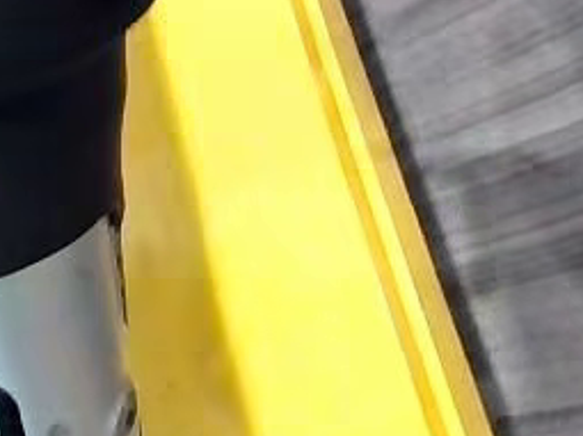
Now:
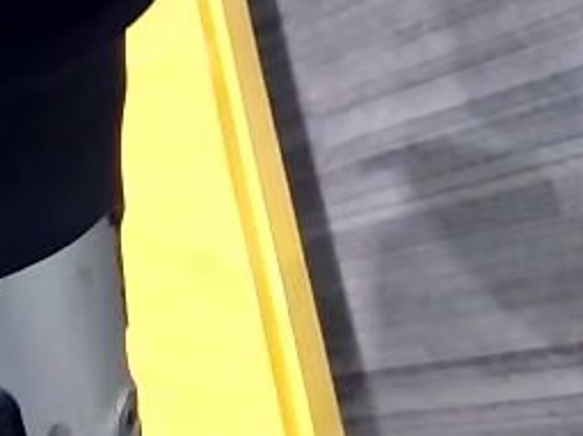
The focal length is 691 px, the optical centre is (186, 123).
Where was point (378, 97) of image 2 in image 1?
[493, 115]
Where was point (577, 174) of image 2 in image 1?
out of view
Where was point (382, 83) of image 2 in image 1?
[496, 100]
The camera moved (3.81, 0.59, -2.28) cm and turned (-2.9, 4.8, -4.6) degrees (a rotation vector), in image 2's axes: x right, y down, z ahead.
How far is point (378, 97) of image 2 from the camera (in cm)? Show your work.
Match in image 1: (493, 115)
Lens distortion: small
With the camera's turn undone = (493, 115) rotated by (2.9, -4.8, 4.6) degrees = (427, 102)
Parallax in x = 427 - 378 = 49 px
Pixels from centre = 427 - 186 = 241 px
Depth = (focal length × move right - pixels from centre × move ahead) / parallax = (691 × 3.81 - 241 × (-2.28)) / 49 = (2632.71 - (-549.48)) / 49 = 3182.19 / 49 = 64.9 cm
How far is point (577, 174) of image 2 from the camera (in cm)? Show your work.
Match in image 1: out of view, so can't triangulate
Estimated depth ≈ 55.9 cm
